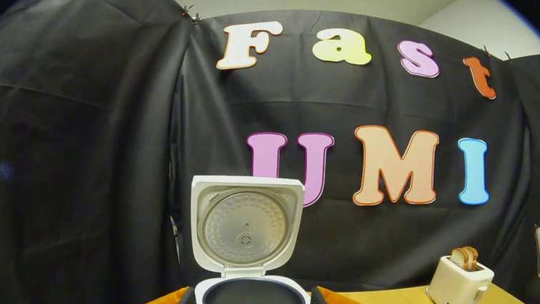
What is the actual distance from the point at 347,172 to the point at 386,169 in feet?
0.473

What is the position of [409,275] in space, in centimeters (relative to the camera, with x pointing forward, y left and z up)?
(63.8, -55.8, -50.2)

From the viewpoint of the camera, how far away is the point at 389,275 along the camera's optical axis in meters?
0.662

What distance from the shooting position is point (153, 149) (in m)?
0.713

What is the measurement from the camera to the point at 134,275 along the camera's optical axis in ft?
1.783

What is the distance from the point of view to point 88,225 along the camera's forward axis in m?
0.415

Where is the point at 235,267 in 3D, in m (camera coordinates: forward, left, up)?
(0.456, 0.079, -0.297)

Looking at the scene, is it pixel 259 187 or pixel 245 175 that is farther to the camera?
pixel 245 175

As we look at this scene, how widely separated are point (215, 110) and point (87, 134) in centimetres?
51.3

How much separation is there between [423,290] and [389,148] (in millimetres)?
602

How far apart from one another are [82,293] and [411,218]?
1.071m

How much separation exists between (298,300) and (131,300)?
57.5 cm

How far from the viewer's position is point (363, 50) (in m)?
0.801

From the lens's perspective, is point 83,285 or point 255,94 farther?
point 255,94

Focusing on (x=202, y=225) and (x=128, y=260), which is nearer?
(x=202, y=225)

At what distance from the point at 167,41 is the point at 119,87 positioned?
0.390m

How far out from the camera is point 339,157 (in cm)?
76.8

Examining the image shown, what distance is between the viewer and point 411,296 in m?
0.503

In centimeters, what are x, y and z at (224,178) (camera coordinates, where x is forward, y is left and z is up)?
(43.4, 8.9, -5.6)

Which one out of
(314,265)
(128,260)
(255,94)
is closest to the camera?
(128,260)

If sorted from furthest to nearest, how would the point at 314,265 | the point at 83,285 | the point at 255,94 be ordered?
the point at 255,94 → the point at 314,265 → the point at 83,285

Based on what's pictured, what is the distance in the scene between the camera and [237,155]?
2.803ft

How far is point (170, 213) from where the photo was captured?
77.4cm
